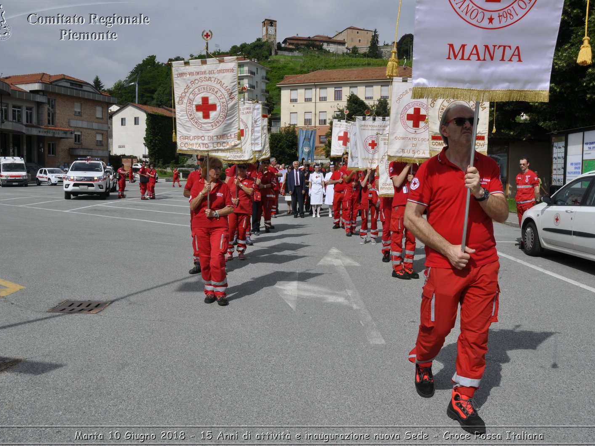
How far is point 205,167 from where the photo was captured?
732 centimetres

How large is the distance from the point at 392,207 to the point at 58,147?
198 ft

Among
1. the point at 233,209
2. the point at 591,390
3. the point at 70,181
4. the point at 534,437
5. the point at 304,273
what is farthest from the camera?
the point at 70,181

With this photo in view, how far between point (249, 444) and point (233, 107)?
5.15 m

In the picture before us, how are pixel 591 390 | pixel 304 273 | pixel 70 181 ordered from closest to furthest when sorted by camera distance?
pixel 591 390 < pixel 304 273 < pixel 70 181

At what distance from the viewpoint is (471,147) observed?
365cm

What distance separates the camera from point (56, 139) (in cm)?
6175

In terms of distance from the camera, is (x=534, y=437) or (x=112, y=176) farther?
(x=112, y=176)

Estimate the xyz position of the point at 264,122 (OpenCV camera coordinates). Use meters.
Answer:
(-0.91, -2.77, 15.22)

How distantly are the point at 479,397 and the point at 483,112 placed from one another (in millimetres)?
5733

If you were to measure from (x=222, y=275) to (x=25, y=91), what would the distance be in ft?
197

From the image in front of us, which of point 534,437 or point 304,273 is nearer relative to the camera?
point 534,437

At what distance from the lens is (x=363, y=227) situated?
13429 mm

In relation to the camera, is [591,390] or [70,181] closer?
[591,390]

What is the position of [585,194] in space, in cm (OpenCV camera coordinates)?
(480, -48, 912)

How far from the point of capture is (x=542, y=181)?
98.3 ft

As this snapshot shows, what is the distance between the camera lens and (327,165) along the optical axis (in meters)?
64.6

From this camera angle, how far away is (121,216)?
18192mm

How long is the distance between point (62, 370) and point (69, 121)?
65.7 m

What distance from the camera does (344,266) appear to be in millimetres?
9547

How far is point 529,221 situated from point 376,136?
4067 millimetres

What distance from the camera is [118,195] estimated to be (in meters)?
28.5

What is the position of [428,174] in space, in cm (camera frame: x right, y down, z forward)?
(91, -33, 381)
